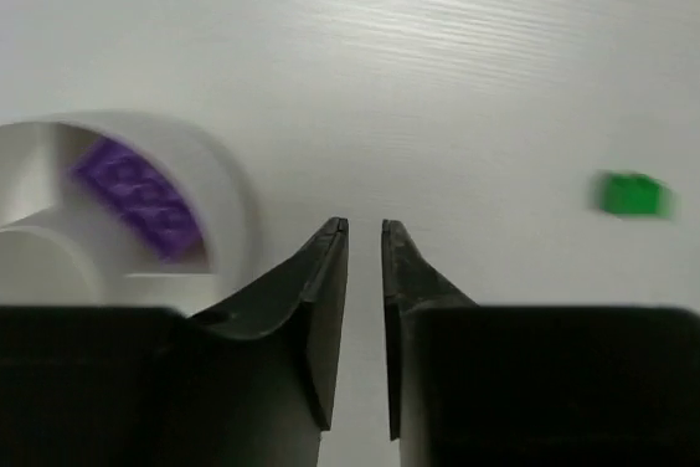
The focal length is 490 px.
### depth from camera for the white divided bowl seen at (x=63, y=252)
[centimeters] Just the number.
20.5

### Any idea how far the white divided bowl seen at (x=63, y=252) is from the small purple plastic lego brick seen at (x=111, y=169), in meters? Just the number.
0.045

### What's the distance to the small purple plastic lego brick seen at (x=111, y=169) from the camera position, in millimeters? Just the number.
231

